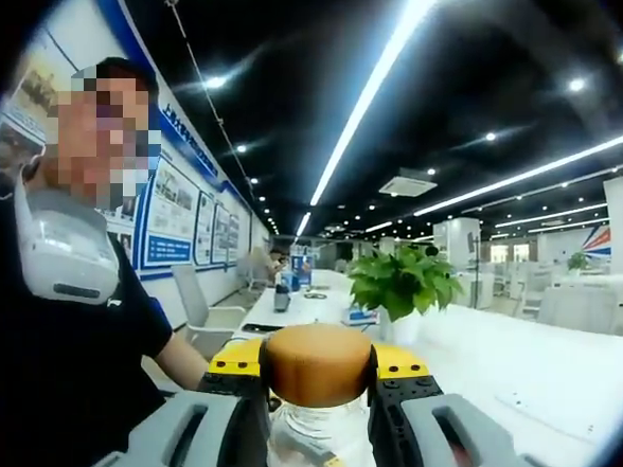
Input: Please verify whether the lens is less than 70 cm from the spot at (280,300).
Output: Nope.
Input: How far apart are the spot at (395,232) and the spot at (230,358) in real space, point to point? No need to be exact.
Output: Close to 571 cm.
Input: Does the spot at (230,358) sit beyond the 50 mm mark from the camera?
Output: Yep.
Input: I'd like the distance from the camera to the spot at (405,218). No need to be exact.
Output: It's about 525 cm away.
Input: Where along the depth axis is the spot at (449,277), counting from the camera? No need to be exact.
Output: That's 57 cm.
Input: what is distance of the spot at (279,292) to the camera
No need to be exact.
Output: Approximately 104 cm.
